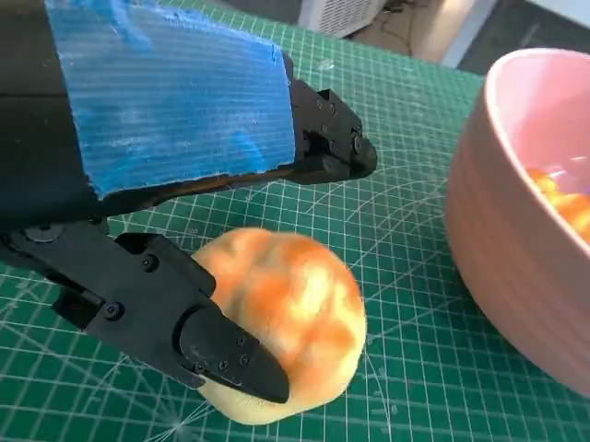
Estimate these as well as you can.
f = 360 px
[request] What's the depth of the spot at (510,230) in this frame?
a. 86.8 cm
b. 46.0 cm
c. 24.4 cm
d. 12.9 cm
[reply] d. 12.9 cm
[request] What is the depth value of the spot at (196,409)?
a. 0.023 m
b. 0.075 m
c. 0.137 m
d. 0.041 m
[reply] c. 0.137 m
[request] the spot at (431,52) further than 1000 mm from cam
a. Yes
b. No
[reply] a. Yes
